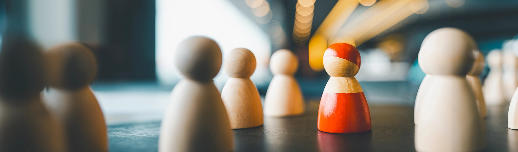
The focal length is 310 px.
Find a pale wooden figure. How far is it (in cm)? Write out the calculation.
Pixel: (242, 90)
Edges: (238, 48), (245, 127)
Apparent size = √((245 − 238)² + (127 − 48)²) = 79 px
True size ≈ 5.1 cm
Distance from the camera = focal length × true size / apparent size = 310 × 5.1 / 79 = 20.0 cm
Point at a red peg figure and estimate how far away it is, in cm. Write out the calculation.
Pixel: (343, 93)
Edges: (341, 43), (345, 133)
Apparent size = √((345 − 341)² + (133 − 43)²) = 90 px
True size ≈ 5.1 cm
Distance from the camera = focal length × true size / apparent size = 310 × 5.1 / 90 = 17.6 cm
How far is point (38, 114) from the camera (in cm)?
11.5
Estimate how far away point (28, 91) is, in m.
0.114
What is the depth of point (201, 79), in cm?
13.5
